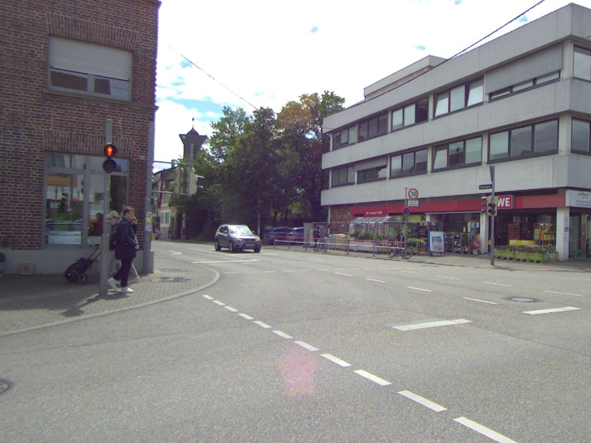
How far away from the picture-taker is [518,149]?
29049 mm

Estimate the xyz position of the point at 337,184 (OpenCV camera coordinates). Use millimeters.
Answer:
(4121, -3381, 43776)

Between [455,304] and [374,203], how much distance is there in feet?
98.9

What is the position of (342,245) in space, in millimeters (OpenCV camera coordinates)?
(3364, 1620, 32269)

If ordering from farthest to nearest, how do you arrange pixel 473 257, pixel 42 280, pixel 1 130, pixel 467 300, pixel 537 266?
pixel 473 257, pixel 537 266, pixel 1 130, pixel 42 280, pixel 467 300

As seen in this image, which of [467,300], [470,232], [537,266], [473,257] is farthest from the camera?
[470,232]

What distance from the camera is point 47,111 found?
12270 millimetres

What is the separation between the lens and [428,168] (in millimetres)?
32423

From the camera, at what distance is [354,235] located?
31.7 m

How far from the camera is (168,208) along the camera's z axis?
237 feet

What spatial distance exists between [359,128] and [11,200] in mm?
33975

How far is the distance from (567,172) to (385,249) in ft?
32.5

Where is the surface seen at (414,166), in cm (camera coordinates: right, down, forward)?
(1017, -447, 3870)

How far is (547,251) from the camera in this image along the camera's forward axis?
74.4 feet

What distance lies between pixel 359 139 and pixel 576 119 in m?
19.2

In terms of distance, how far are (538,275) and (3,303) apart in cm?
1423

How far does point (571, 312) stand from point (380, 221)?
25739 millimetres

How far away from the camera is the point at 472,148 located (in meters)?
28.7

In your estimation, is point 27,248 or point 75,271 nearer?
point 75,271

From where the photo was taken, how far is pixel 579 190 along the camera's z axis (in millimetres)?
22699

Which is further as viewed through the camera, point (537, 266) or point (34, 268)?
point (537, 266)

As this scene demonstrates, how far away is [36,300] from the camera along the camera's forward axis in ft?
27.3

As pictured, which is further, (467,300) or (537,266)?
(537,266)
